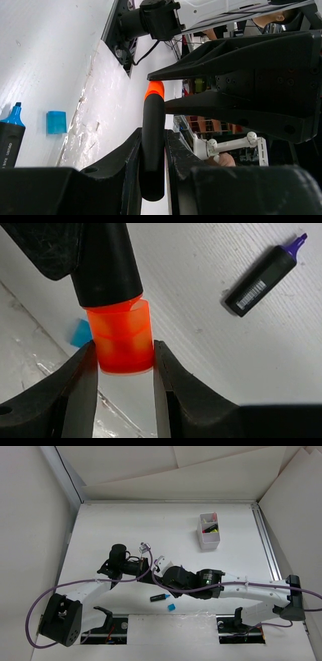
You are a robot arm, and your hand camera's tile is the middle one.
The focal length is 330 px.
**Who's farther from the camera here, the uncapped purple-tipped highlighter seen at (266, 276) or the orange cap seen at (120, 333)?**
the uncapped purple-tipped highlighter

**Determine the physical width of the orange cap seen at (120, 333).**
2.4 centimetres

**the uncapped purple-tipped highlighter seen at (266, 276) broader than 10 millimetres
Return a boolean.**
true

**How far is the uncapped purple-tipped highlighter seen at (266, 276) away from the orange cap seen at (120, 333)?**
21.8 centimetres

